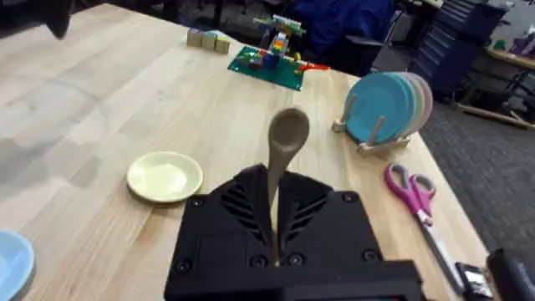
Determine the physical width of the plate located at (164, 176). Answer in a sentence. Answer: I'd put it at 7.8 cm.
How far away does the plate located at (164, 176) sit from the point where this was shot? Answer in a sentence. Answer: It's 34.7 cm away.
